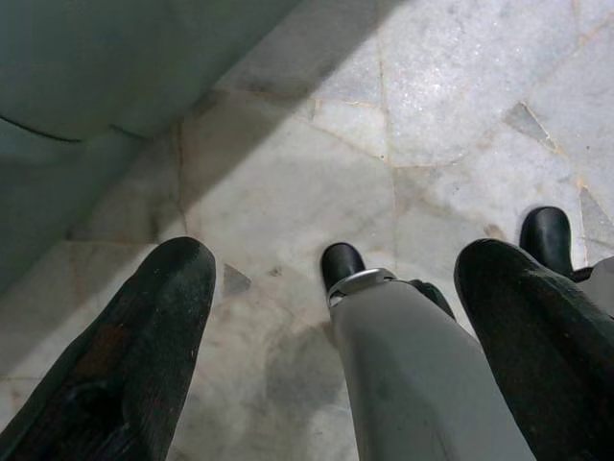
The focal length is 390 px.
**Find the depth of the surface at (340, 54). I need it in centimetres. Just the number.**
62.2

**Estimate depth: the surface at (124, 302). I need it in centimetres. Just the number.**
7.0

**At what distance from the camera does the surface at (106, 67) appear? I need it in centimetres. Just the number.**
27.5

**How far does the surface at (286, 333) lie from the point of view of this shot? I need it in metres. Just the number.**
0.654

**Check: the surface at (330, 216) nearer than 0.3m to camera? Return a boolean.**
False

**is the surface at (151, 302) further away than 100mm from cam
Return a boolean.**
False

